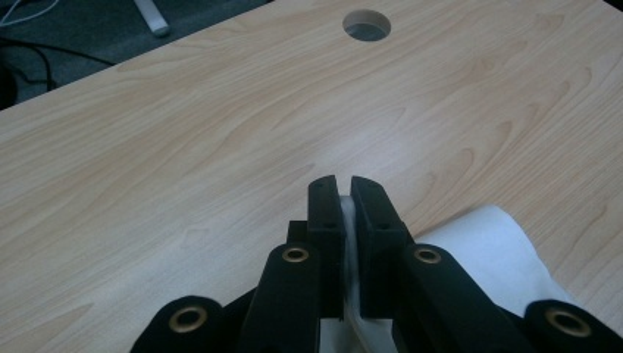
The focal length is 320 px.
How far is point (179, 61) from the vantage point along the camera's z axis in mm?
301

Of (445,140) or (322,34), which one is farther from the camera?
(322,34)

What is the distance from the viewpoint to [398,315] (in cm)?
7.1

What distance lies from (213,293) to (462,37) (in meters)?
0.33

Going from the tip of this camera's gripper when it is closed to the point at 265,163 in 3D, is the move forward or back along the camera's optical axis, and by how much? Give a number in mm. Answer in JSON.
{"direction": "forward", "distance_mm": 138}

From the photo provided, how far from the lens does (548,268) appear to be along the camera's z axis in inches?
8.54

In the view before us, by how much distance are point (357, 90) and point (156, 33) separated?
133.0cm

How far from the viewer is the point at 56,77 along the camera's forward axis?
1216mm

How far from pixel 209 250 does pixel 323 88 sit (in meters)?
0.17

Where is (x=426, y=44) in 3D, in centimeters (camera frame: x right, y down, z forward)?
(11.5, -13.1, 31.6)

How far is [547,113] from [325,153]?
7.95 inches

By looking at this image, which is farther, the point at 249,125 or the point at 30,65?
the point at 30,65

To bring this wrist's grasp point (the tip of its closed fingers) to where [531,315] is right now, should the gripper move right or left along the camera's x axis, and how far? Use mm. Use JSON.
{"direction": "right", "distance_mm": 26}

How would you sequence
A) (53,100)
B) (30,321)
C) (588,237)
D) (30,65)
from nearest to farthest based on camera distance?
1. (30,321)
2. (588,237)
3. (53,100)
4. (30,65)

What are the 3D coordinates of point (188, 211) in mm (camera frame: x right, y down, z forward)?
(-90, 25, 233)

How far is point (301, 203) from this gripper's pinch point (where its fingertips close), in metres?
0.13

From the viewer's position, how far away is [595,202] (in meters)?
0.24

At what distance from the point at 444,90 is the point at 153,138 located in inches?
10.12

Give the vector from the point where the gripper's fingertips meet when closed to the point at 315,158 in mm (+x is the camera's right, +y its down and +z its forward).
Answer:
(-7, -23, 141)

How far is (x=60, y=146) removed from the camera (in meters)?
0.26

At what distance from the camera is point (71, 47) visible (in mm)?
1284

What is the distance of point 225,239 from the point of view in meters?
0.22

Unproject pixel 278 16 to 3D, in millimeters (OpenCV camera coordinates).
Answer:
(-35, -167, 331)

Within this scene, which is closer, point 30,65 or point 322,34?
point 322,34

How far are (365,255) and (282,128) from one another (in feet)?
0.66

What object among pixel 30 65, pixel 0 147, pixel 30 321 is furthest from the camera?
pixel 30 65

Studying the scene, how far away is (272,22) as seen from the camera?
0.33 metres
